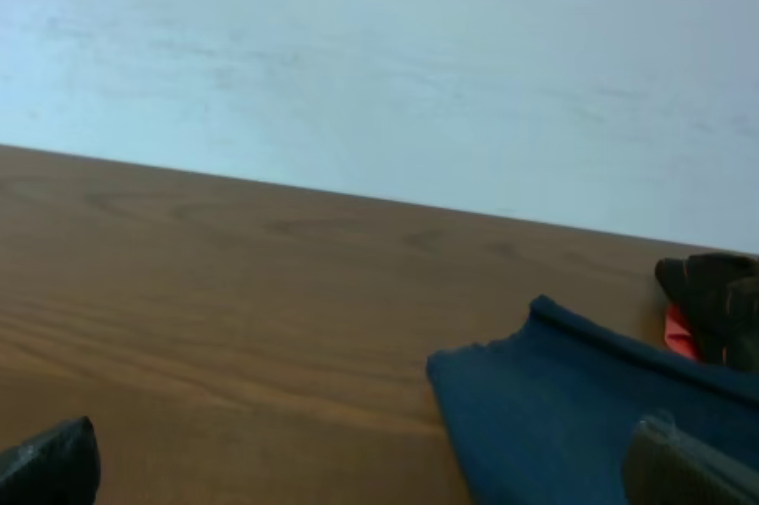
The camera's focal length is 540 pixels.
Q1. Approach-axis distance from fingertips to the garment near (548,391), please. No need to be exact.
A1. 21 cm

Q2. Is the garment near (548,391) located at the right of the gripper, in this picture?
A2. Yep

